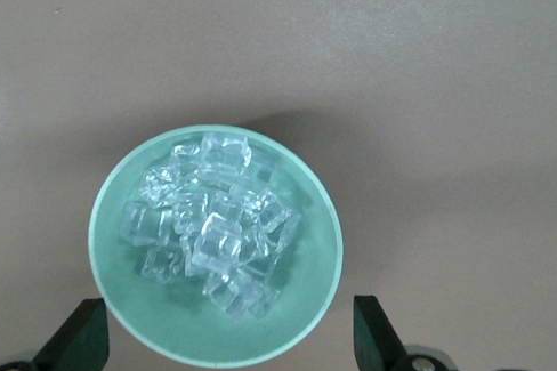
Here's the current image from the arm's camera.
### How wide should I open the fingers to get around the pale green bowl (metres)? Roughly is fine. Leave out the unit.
0.13

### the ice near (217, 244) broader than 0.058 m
no

